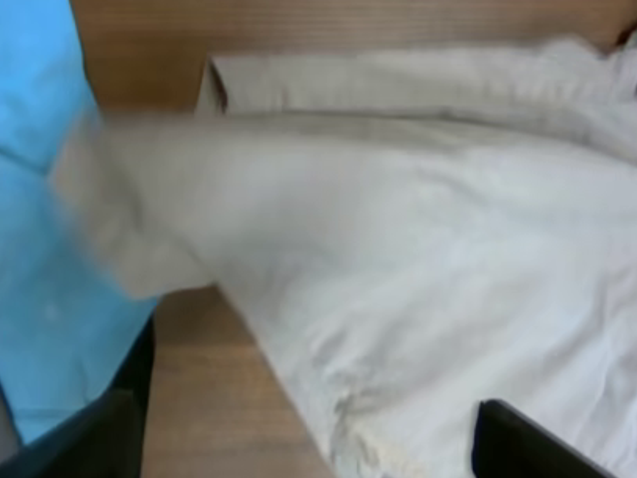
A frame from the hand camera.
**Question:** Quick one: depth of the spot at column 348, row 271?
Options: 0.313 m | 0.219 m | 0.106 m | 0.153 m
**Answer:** 0.313 m

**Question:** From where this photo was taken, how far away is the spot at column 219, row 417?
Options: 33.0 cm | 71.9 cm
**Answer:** 33.0 cm

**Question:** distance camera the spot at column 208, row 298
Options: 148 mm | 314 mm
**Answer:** 314 mm

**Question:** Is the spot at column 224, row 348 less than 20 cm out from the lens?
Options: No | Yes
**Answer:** No

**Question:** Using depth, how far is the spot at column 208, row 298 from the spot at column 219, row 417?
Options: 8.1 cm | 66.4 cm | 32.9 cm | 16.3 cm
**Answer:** 8.1 cm

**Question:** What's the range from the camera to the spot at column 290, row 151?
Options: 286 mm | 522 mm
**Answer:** 286 mm

